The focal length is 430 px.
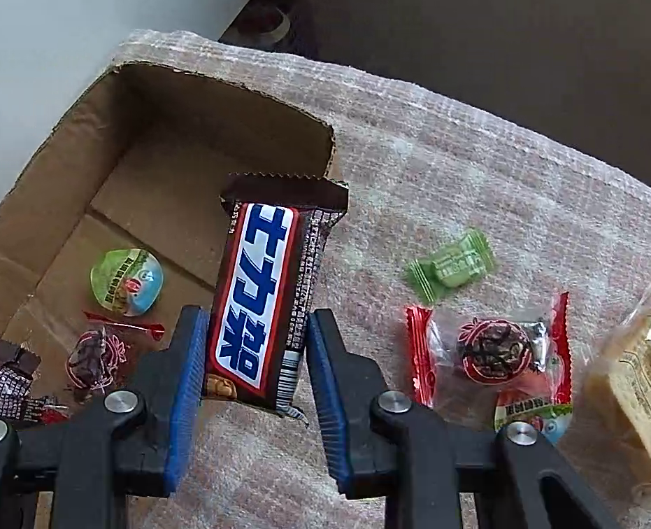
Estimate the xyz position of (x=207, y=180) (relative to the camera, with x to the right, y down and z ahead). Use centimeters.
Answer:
(-7.4, -5.3, 26.1)

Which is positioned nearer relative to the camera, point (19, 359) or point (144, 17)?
point (19, 359)

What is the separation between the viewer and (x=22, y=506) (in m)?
0.06

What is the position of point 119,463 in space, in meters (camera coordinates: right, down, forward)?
(-0.036, 0.038, 0.067)

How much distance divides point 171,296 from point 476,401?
180mm

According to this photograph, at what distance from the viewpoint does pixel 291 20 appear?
668 mm

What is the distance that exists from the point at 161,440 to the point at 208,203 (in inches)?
7.87

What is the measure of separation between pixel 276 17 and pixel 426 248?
0.56 meters

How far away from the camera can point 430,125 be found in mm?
261

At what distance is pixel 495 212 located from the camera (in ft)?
0.79

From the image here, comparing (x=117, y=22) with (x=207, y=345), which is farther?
(x=117, y=22)

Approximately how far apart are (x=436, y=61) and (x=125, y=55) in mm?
543

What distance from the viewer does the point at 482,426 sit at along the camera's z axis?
0.681 ft

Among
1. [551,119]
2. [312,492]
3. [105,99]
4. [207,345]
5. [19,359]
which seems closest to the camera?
[207,345]

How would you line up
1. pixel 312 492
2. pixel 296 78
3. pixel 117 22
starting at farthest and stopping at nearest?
pixel 117 22 → pixel 296 78 → pixel 312 492

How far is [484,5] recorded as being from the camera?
52.3 centimetres

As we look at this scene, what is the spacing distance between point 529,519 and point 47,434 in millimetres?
91

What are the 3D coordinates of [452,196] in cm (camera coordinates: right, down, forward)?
(7.6, -3.8, 24.6)

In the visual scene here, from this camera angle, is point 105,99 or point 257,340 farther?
point 105,99

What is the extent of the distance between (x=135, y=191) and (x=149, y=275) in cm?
7.2

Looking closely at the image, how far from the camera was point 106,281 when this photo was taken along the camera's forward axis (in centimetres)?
22.6

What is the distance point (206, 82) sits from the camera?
0.708 feet

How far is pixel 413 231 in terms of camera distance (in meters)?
0.24
